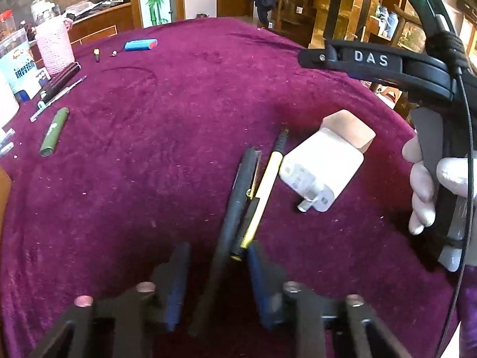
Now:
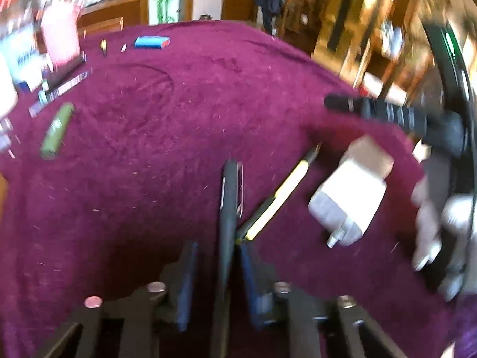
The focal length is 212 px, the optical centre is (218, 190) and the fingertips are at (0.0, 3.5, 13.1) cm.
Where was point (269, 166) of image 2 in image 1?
[243, 142]
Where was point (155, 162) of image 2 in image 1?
[135, 148]
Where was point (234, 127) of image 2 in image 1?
[209, 111]
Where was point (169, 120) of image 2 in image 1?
[151, 112]
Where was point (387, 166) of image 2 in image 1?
[366, 137]
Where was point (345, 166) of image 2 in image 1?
[316, 136]
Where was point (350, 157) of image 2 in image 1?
[322, 128]
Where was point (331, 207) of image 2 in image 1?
[302, 174]
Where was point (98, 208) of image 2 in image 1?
[87, 192]
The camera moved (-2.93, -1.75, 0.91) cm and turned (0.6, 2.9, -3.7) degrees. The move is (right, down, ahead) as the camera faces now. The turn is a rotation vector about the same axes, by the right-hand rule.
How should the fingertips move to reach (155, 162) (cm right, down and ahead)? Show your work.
Match in image 1: (135, 148)
Lens distortion: too large to triangulate
Estimated depth ≈ 16.2 cm
Right of the camera ≈ -5.0 cm
Down from the camera ≈ -2.3 cm
Offset = (right, down, depth) − fingertips = (-5.0, -2.3, 16.2) − (0.0, 3.5, 13.1) = (-5.0, -5.8, 3.1) cm
Between the fingers? no
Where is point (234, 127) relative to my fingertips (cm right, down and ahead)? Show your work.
Match in image 1: (209, 111)
Lens distortion: small
With the camera's turn undone = (209, 111) rotated by (-0.6, -2.9, 3.7) degrees = (203, 113)
Shift in x = 203 − 234 = -31 px
Pixels from centre = 203 − 218 = -15 px
Depth = (focal length × move right − pixels from centre × move ahead) ÷ shift = (212 × (-2.93) − (-15) × 0.91) ÷ (-31) = (-621.16 − (-13.65)) ÷ (-31) = -607.51 ÷ (-31) = 19.6 cm
Right of the camera ≈ 1.5 cm
Down from the camera ≈ -6.1 cm
Offset = (right, down, depth) − fingertips = (1.5, -6.1, 19.6) − (0.0, 3.5, 13.1) = (1.5, -9.6, 6.5) cm
Between the fingers? no
